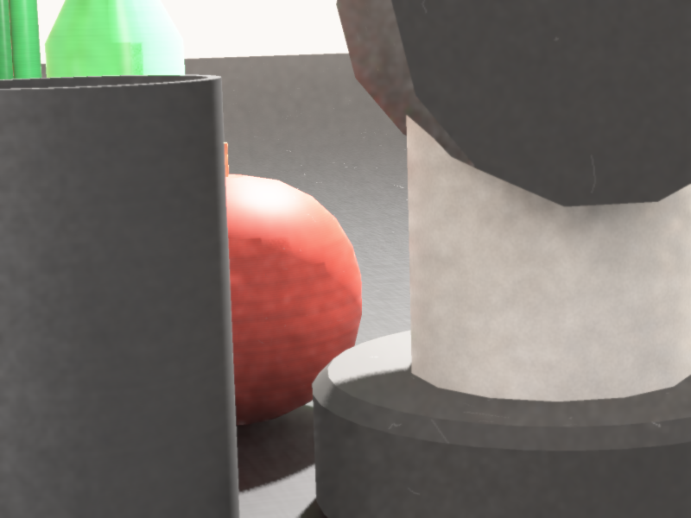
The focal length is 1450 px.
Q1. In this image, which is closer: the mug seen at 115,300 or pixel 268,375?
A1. The mug seen at 115,300

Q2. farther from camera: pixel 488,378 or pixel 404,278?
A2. Pixel 404,278

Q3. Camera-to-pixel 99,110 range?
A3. Approx. 29.8 centimetres

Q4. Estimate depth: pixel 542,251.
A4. Approx. 32.0 centimetres

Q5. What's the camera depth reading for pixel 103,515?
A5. Approx. 31.1 centimetres

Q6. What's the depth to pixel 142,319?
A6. Approx. 30.8 centimetres

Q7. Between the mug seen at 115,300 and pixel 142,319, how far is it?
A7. Approx. 0.7 centimetres

